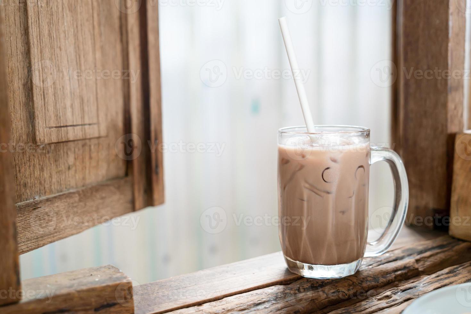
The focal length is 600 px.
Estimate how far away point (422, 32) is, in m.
0.689
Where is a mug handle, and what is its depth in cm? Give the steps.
Location: (397, 202)
Endpoints: (387, 250), (393, 151)
Size in the image = √((393 - 387)² + (250 - 151)²) = 99 px
Physical size ≈ 9.8 cm
Distance from the camera = focal length · physical size / size in the image = 600 · 9.8 / 99 = 59.4 cm
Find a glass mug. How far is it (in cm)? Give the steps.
Location: (331, 198)
Endpoints: (331, 277), (333, 125)
Size in the image = √((333 - 331)² + (277 - 125)²) = 152 px
Physical size ≈ 14.2 cm
Distance from the camera = focal length · physical size / size in the image = 600 · 14.2 / 152 = 56.1 cm
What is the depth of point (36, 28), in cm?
55.7
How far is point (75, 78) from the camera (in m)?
0.607
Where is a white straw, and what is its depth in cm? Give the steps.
Location: (296, 76)
Endpoints: (281, 17), (311, 132)
Size in the image = √((311 - 281)² + (132 - 17)²) = 119 px
Physical size ≈ 11.2 cm
Distance from the camera = focal length · physical size / size in the image = 600 · 11.2 / 119 = 56.5 cm
